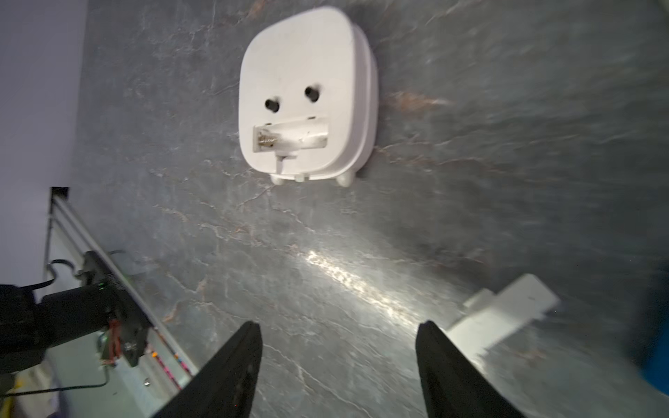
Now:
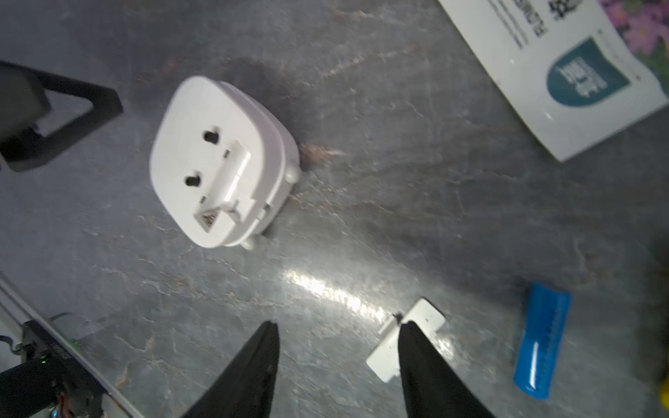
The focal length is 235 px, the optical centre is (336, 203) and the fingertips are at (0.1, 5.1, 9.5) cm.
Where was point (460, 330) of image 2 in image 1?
[576, 315]
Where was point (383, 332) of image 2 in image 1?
[470, 305]
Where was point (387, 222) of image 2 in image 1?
[496, 183]
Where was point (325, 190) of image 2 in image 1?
[420, 143]
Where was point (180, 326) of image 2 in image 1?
[235, 273]
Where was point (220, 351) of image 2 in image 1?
[274, 302]
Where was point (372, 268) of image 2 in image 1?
[467, 233]
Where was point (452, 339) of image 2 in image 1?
[564, 325]
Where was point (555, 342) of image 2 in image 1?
out of view
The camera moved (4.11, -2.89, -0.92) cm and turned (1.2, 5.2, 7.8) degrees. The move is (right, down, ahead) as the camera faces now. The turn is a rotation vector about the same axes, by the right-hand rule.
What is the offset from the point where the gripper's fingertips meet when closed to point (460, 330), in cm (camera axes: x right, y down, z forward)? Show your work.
Same point in image 1: (576, 315)
Lens distortion: small
Without the rotation = (576, 315) rotated by (-1.2, -5.2, -7.8) degrees = (550, 282)
Parallax in x = 550 − 460 = 90 px
Pixels from centre = 550 − 336 = 214 px
Depth = (focal length × move right − pixels from centre × move ahead) / parallax = (235 × 4.11 − 214 × (-0.92)) / 90 = (965.85 − (-196.88)) / 90 = 1162.73 / 90 = 12.9 cm
Right of the camera ≈ 6.8 cm
Down from the camera ≈ 6.5 cm
Offset = (right, down, depth) − fingertips = (6.8, 6.5, 12.9) − (0.1, 5.1, 9.5) = (6.7, 1.4, 3.4) cm
Would the fingertips close on that exact spot? no
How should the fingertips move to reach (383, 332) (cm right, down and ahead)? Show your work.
Same point in image 1: (470, 305)
Lens distortion: small
Without the rotation = (470, 305) rotated by (-1.2, -5.2, -7.8) degrees = (456, 289)
Parallax in x = 456 − 383 = 73 px
Pixels from centre = 456 − 336 = 120 px
Depth = (focal length × move right − pixels from centre × move ahead) / parallax = (235 × 4.11 − 120 × (-0.92)) / 73 = (965.85 − (-110.4)) / 73 = 1076.25 / 73 = 14.7 cm
Right of the camera ≈ 3.0 cm
Down from the camera ≈ 7.5 cm
Offset = (right, down, depth) − fingertips = (3.0, 7.5, 14.7) − (0.1, 5.1, 9.5) = (2.9, 2.4, 5.2) cm
Would the fingertips close on that exact spot? no
